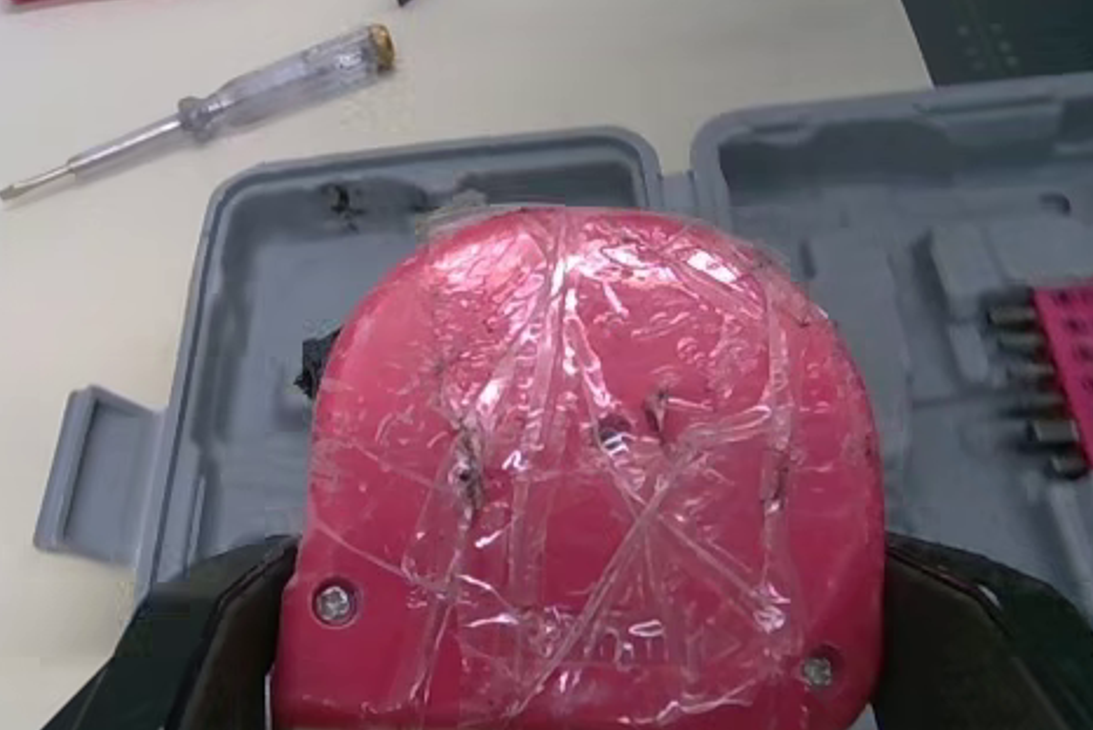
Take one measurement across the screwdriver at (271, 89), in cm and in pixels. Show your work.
True size ≈ 11.4 cm
Opposite edges: (65, 162), (392, 47)
Apparent size = √((392 - 65)² + (162 - 47)²) = 347 px
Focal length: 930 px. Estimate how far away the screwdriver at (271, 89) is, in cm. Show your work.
Depth = focal length × true size / apparent size = 930 × 11.4 / 347 = 30.6 cm
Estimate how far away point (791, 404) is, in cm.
9.1
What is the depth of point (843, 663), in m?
0.09
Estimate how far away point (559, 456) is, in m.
0.09
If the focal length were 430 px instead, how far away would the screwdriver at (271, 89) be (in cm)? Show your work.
Depth = focal length × true size / apparent size = 430 × 11.4 / 347 = 14.1 cm
